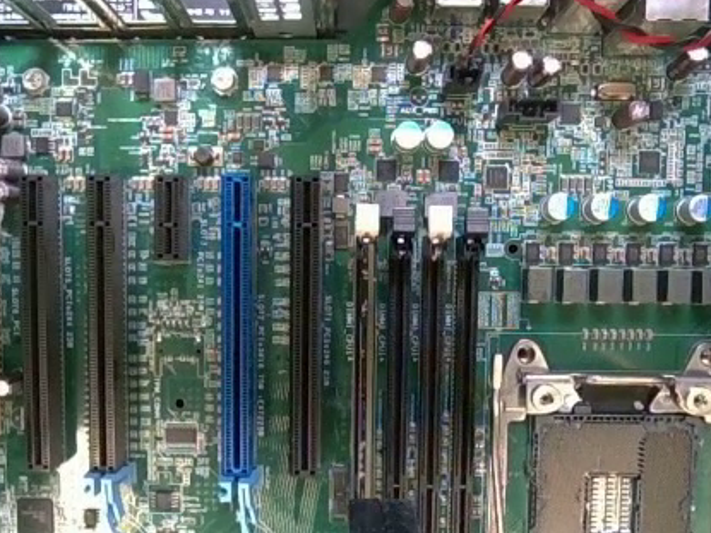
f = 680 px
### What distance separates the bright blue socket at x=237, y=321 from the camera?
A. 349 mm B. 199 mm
B.

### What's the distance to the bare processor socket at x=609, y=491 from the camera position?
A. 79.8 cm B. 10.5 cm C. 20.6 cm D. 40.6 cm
C.

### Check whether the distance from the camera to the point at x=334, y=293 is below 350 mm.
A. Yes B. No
A.

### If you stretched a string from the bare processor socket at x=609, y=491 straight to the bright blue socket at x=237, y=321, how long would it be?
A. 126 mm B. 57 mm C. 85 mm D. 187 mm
A.

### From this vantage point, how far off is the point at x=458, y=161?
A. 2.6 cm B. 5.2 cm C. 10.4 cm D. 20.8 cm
D.

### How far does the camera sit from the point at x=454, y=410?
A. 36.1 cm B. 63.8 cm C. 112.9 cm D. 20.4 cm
D.

